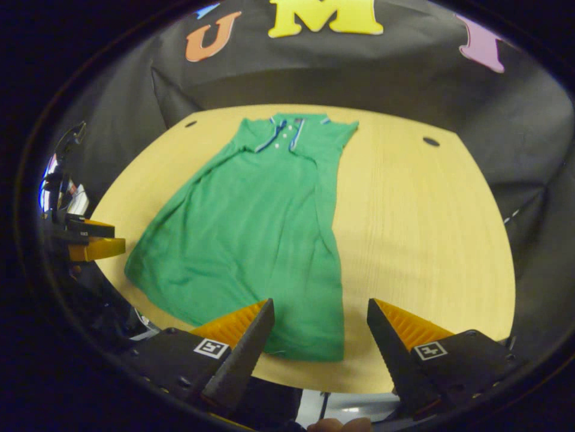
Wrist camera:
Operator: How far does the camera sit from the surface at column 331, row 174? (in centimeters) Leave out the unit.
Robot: 31.7
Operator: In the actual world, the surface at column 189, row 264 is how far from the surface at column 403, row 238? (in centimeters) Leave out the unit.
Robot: 30.3
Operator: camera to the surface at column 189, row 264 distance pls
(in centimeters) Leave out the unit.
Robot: 24.0
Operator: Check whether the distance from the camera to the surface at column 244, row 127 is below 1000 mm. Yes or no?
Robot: Yes.
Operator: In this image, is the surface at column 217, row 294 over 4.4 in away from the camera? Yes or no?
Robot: Yes.
